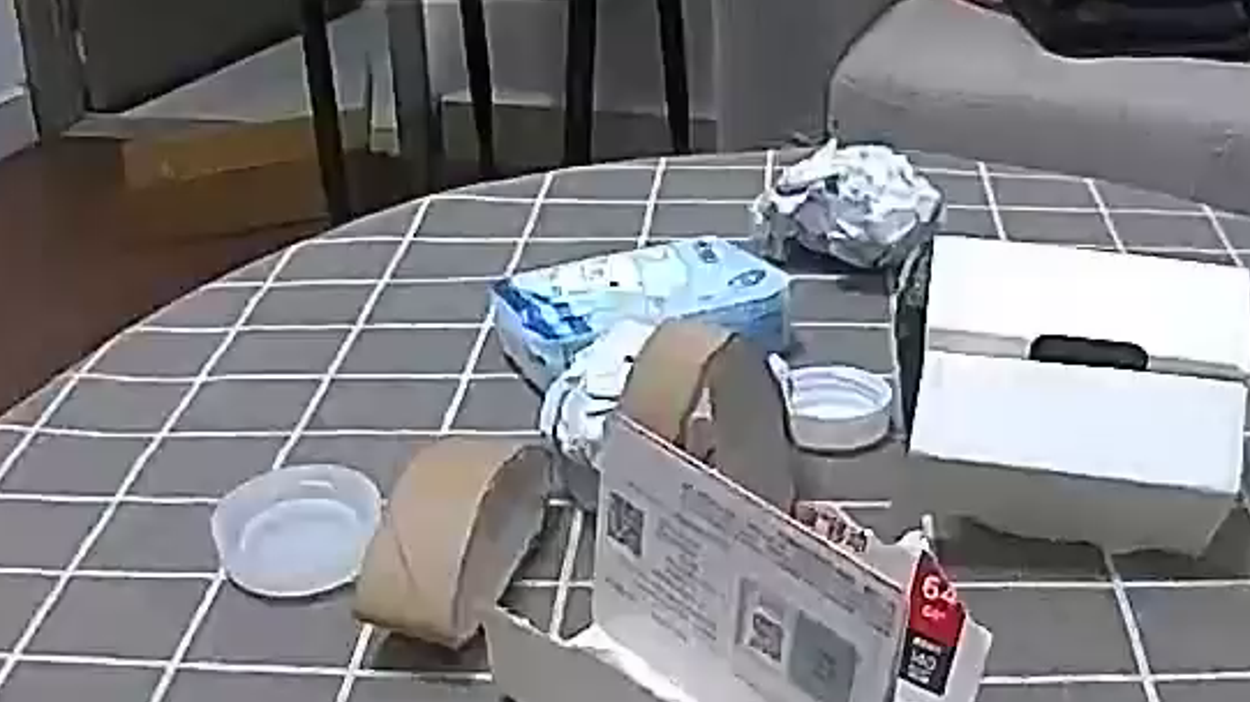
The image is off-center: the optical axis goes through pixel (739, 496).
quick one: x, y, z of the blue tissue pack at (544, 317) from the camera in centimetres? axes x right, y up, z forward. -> (-5.4, 5.2, 38.8)
